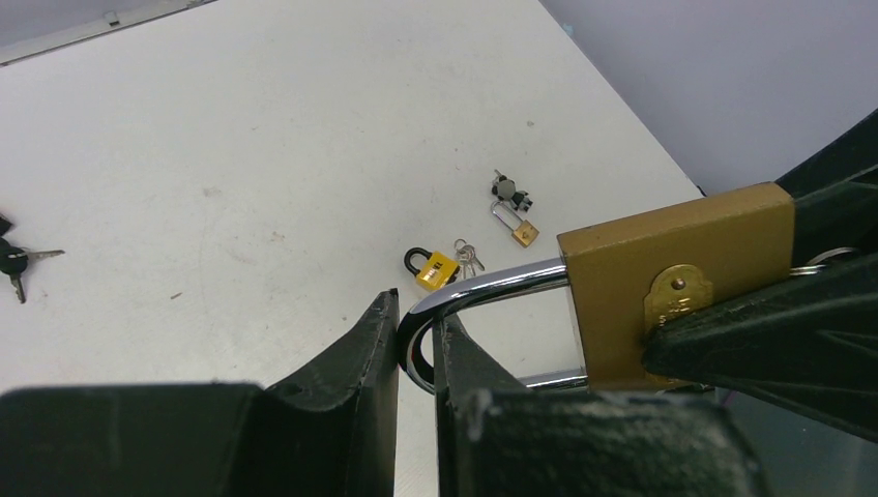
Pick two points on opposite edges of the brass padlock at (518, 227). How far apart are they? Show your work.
True span: about 7.4 cm
Opposite edges: (494, 202), (532, 241)
Apparent span = sqrt((532 - 494)^2 + (241 - 202)^2) = 54 px
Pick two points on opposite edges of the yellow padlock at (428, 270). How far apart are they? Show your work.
True span: about 4.5 cm
Opposite edges: (420, 285), (438, 252)
Apparent span = sqrt((438 - 420)^2 + (285 - 252)^2) = 38 px
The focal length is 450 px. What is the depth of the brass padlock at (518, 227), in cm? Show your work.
Depth = focal length * true span / apparent span = 450 * 7.4 / 54 = 61.7 cm
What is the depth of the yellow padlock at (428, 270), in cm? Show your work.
Depth = focal length * true span / apparent span = 450 * 4.5 / 38 = 53.3 cm
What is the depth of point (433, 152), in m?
0.620
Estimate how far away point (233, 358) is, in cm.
48.4
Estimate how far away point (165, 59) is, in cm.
57.5
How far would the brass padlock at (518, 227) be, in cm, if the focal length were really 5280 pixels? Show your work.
Depth = focal length * true span / apparent span = 5280 * 7.4 / 54 = 723.6 cm
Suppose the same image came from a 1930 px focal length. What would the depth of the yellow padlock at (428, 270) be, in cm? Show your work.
Depth = focal length * true span / apparent span = 1930 * 4.5 / 38 = 228.6 cm
